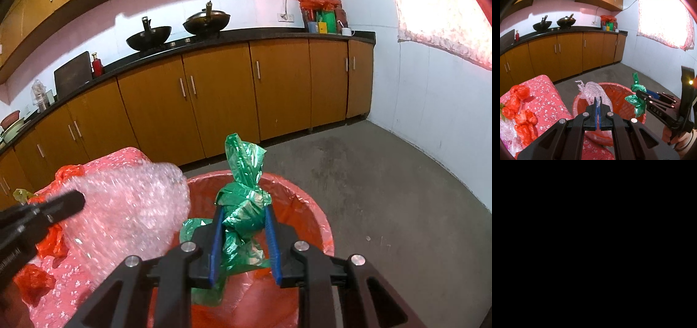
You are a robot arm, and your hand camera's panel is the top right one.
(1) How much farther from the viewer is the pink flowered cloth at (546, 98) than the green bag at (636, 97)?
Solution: 6.8 cm
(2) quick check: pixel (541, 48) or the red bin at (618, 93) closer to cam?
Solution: the red bin at (618, 93)
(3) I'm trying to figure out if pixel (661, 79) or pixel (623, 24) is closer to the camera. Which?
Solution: pixel (661, 79)
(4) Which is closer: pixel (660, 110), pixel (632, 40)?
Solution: pixel (660, 110)
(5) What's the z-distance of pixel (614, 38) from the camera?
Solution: 134.2 cm
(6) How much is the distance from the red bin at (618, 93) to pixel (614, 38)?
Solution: 134.6 cm
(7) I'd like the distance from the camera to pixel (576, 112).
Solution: 21.7 cm
